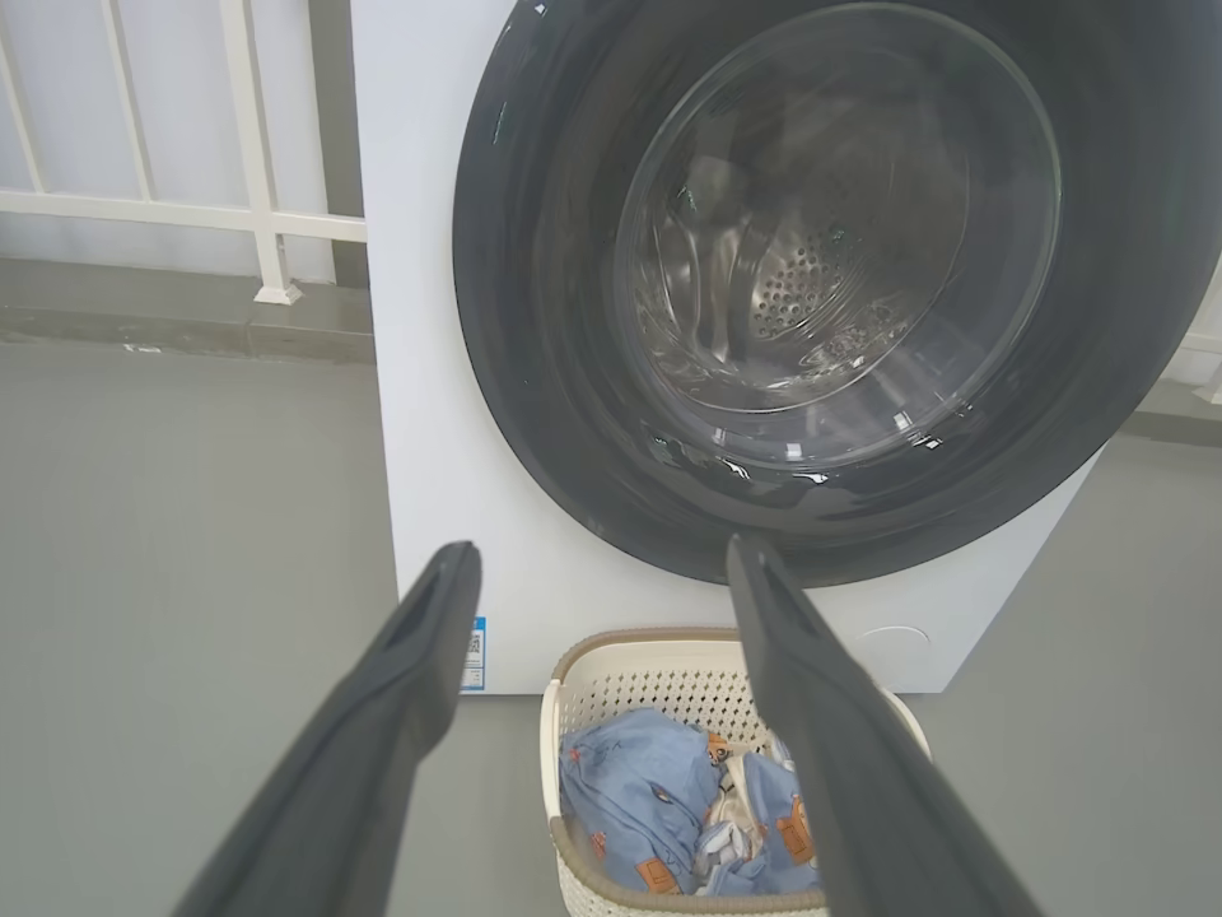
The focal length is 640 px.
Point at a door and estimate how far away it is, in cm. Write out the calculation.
Position in the image: (519, 320)
Edges: (456, 292), (1203, 292)
Span in pixels = 1203 - 456 = 747 px
True span ≈ 46.9 cm
Depth = focal length · true span / span in pixels = 640 · 46.9 / 747 = 40.2 cm
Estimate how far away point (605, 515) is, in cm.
46.2
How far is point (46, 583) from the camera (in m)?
0.660
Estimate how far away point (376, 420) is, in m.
1.028
